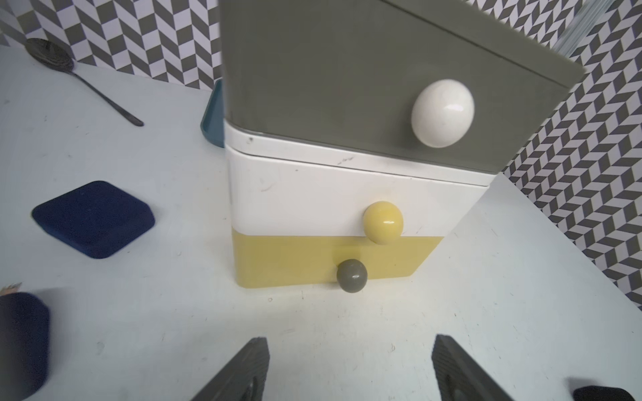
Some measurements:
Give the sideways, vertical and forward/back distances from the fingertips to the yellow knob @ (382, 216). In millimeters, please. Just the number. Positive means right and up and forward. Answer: 30, 15, 78
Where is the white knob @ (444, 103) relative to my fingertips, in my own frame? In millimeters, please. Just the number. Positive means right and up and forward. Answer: 50, 84, 55
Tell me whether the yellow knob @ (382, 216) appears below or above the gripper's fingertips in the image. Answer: above
